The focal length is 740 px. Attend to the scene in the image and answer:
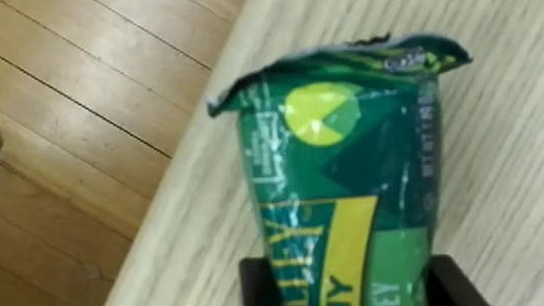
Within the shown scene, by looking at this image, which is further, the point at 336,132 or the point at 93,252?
the point at 93,252

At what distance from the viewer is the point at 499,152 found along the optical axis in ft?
0.668

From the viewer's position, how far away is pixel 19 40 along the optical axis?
848 mm

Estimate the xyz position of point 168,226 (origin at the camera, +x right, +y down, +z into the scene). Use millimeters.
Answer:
(-29, 20, 204)

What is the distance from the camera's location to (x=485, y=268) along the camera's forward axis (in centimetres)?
20.6

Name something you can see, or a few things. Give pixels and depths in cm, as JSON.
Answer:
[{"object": "green Crunchy granola bar", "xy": [342, 144], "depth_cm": 15.6}]

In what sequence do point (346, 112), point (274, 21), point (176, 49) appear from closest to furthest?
point (346, 112) < point (274, 21) < point (176, 49)

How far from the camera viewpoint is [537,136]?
203mm

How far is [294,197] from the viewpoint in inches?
6.21

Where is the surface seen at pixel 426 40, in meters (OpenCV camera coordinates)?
(0.034, -0.024, 0.170)

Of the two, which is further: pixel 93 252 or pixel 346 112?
pixel 93 252

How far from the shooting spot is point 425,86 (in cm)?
15.9

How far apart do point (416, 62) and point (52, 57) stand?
0.752 metres

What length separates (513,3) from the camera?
0.200m

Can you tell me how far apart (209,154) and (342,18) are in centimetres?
5.0

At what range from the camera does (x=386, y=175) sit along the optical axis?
157mm

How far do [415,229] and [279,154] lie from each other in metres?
0.033

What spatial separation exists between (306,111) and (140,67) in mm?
725
